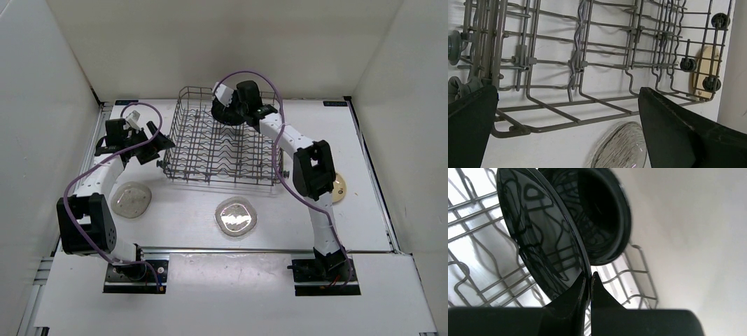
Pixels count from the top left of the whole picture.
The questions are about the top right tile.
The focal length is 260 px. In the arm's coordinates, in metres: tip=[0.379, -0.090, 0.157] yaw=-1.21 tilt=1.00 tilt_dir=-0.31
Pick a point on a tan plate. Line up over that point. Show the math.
Tan plate: pixel (704, 67)
Going straight down, the gripper lands at: (472, 63)
Offset right in the image ≈ 0.431 m
Offset up in the image ≈ -0.047 m
Image right, in the arm's axes = (cos(yaw), sin(yaw)) = (cos(-1.21), sin(-1.21)) = (0.353, -0.936)
Image up, in the arm's axes = (-sin(yaw), cos(yaw)) = (0.936, 0.353)
Move = offset right × image right + offset up × image up = 0.431 × (0.353, -0.936) + (-0.047) × (0.936, 0.353) = (0.108, -0.420) m
Target = tip + move = (0.379, -0.090) + (0.108, -0.420) = (0.487, -0.510) m
Length of the move = √(0.108² + (-0.420)²) = 0.434 m
Lined up before the move (within 0.02 m)? 0.434 ≥ 0.02, so no
